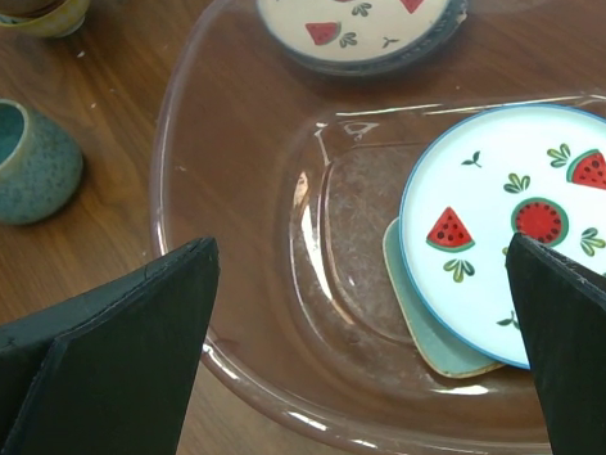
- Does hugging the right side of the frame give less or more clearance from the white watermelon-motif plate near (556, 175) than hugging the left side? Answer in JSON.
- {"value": "less"}
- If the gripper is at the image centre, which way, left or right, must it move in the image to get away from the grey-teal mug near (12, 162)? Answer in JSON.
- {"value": "right"}
